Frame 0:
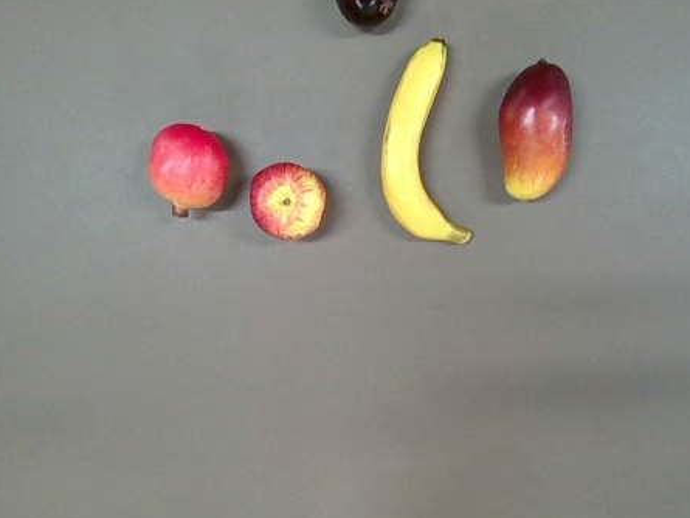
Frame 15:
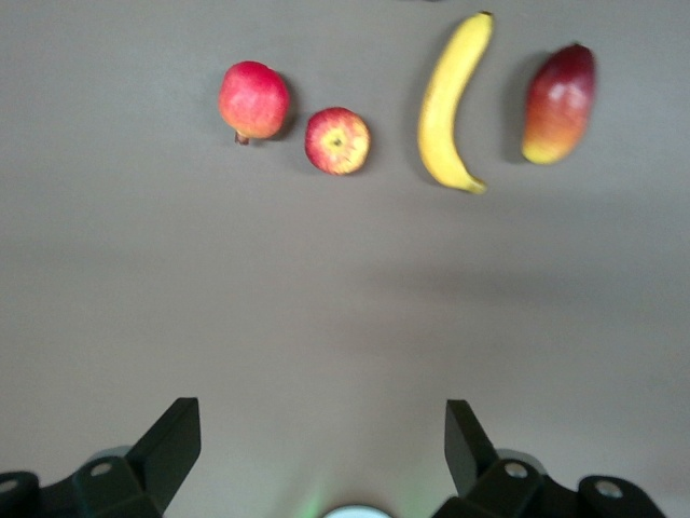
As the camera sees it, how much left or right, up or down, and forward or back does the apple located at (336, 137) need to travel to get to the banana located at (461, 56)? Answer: Right: 13.1cm; up: 8.4cm; back: 0.6cm
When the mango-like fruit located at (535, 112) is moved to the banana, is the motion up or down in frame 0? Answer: Down
